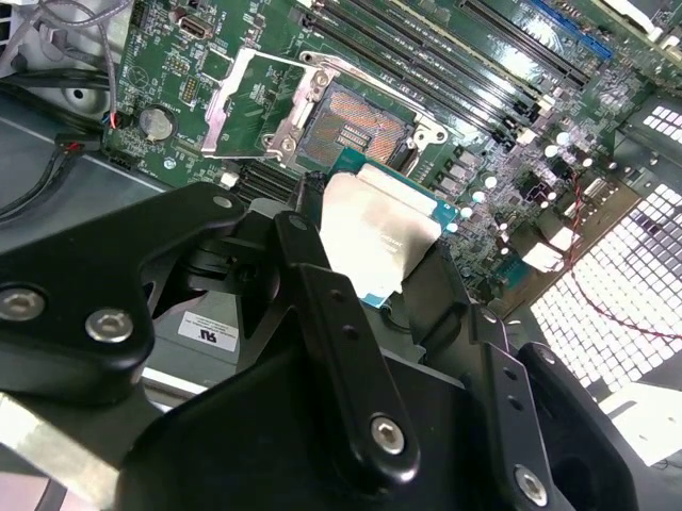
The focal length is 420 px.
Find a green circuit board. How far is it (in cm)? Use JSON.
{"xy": [509, 73], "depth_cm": 24.4}
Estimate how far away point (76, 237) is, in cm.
7.5
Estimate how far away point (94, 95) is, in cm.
27.2
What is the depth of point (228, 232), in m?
0.104
